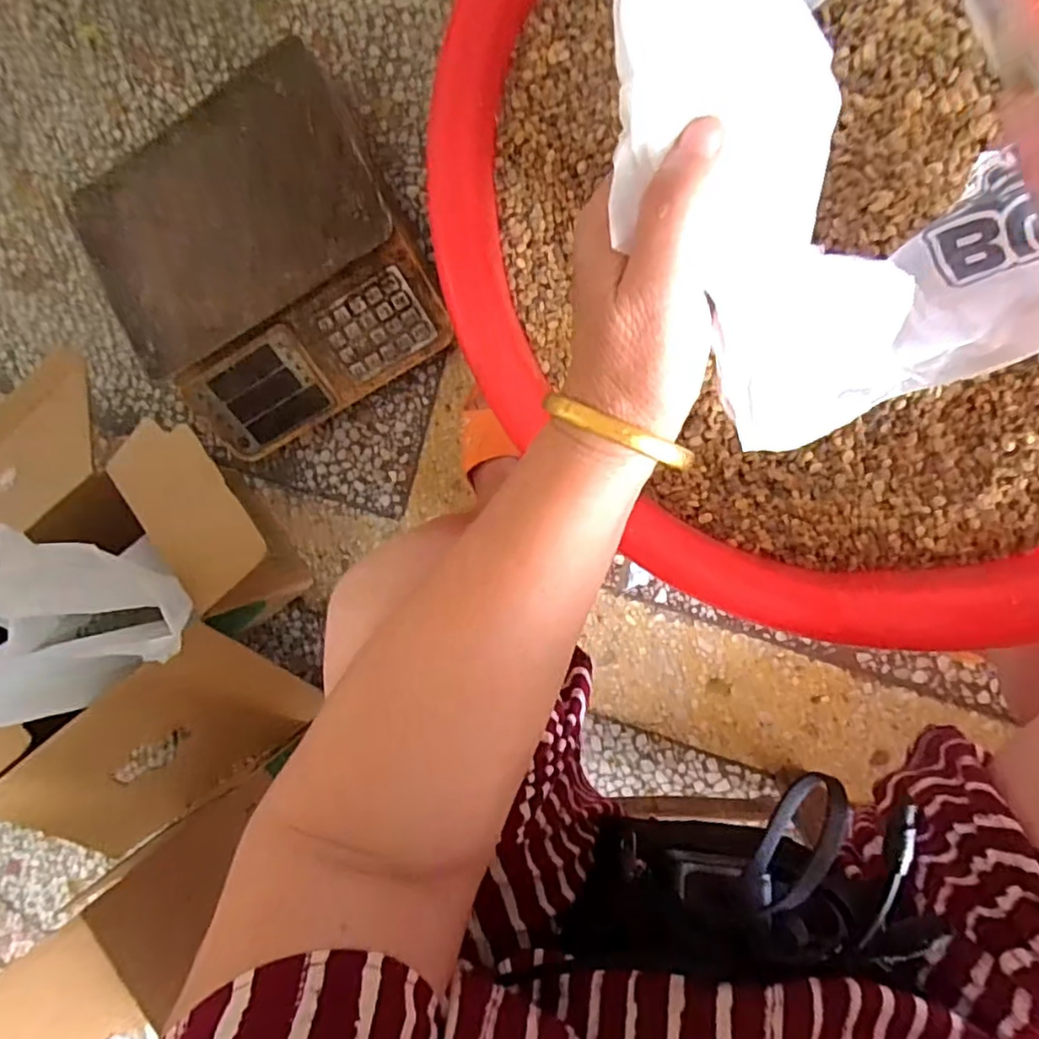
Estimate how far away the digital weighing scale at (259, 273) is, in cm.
73.5
